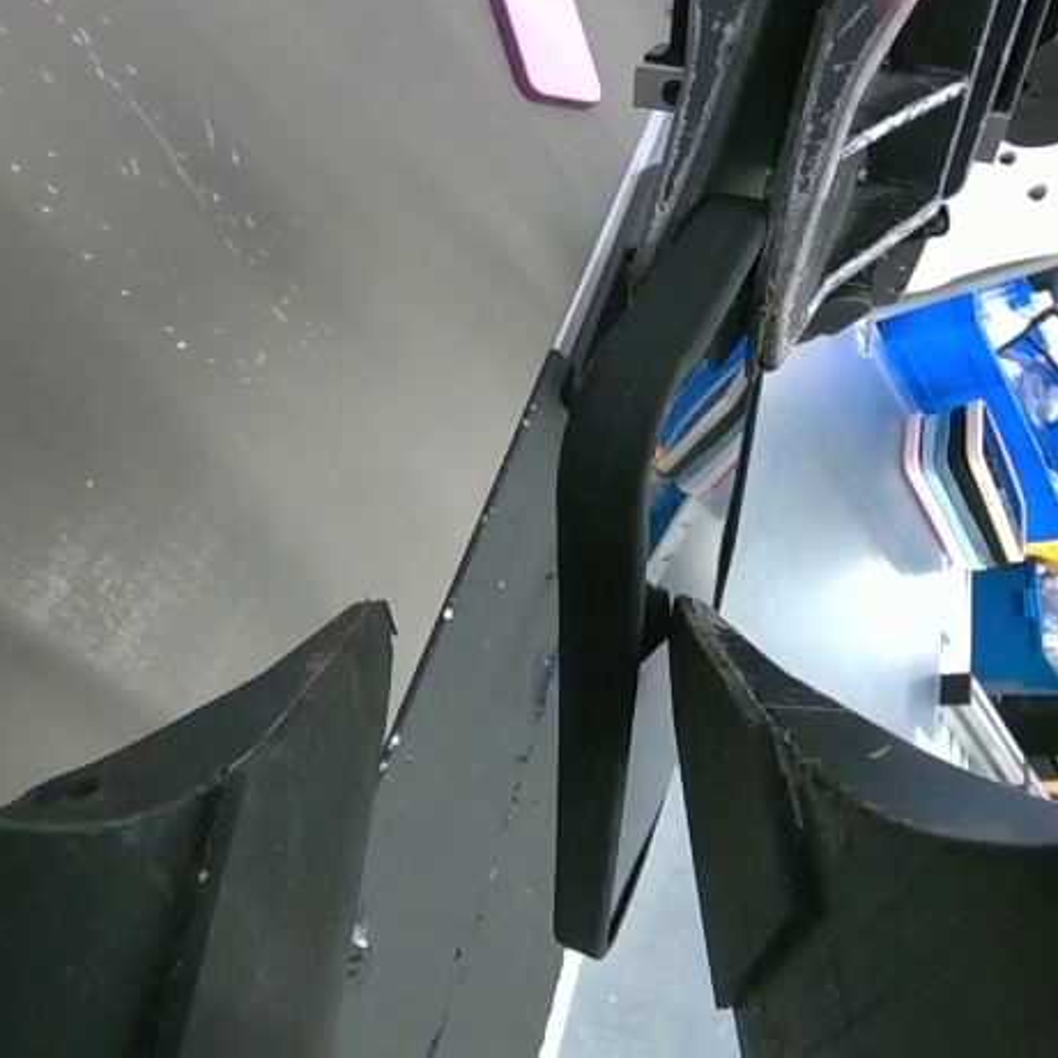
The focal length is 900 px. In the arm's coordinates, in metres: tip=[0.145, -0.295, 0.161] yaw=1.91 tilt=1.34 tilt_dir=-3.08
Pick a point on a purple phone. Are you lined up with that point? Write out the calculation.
Purple phone: at (539, 24)
Where the gripper would land if lowered vertically: (123, 701)
Offset right in the image ≈ 0.158 m
Offset up in the image ≈ 0.363 m
Image right, in the arm's axes = (cos(yaw), sin(yaw)) = (cos(1.91), sin(1.91)) = (-0.333, 0.943)
Image up, in the arm's axes = (-sin(yaw), cos(yaw)) = (-0.943, -0.333)
Move = offset right × image right + offset up × image up = 0.158 × (-0.333, 0.943) + 0.363 × (-0.943, -0.333) = (-0.395, 0.028) m
Goal = tip + move = (0.145, -0.295) + (-0.395, 0.028) = (-0.250, -0.267) m
Distance to move = √((-0.395)² + 0.028²) = 0.396 m
Lined up (within 0.02 m)? 0.396 ≥ 0.02, so no
